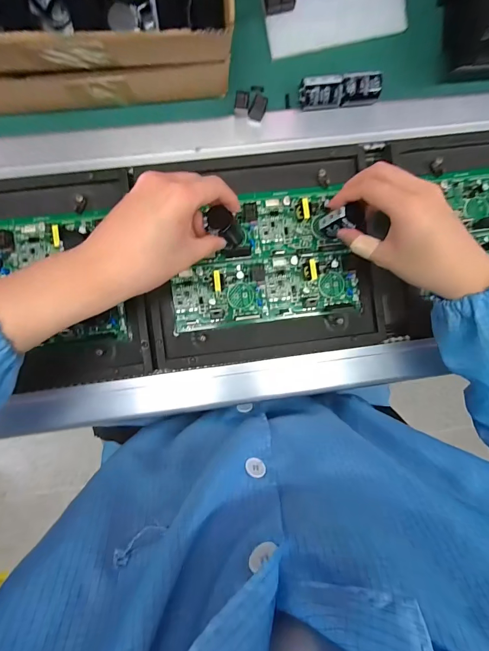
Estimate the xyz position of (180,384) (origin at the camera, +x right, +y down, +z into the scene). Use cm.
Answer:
(-13.8, 12.7, 71.9)

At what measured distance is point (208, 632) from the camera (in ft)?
0.503

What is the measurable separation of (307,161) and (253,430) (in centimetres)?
31.7

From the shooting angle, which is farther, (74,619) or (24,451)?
(24,451)

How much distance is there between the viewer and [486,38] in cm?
33.6

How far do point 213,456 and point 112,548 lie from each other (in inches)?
4.64

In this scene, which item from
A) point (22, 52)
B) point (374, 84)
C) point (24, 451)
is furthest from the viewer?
point (24, 451)

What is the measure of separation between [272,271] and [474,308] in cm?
20.2

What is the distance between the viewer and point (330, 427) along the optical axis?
0.351 metres

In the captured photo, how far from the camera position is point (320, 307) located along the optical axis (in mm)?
398

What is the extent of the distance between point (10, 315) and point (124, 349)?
0.174 m

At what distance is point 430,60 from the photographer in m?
0.395

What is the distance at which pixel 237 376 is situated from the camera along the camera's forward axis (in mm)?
767

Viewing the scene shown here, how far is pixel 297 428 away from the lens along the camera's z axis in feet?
1.175

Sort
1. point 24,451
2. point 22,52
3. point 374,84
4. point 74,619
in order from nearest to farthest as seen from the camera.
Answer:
1. point 74,619
2. point 22,52
3. point 374,84
4. point 24,451

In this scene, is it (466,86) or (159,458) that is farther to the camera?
(466,86)

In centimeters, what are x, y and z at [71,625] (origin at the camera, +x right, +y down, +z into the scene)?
(-9.9, 17.2, 19.1)

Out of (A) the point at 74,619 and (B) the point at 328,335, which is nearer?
(A) the point at 74,619

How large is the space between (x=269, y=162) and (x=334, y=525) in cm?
37.1

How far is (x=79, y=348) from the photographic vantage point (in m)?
0.379

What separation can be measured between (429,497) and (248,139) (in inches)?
15.75

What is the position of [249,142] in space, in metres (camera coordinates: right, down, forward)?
(0.005, -0.216, 0.392)

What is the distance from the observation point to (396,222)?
0.958 ft
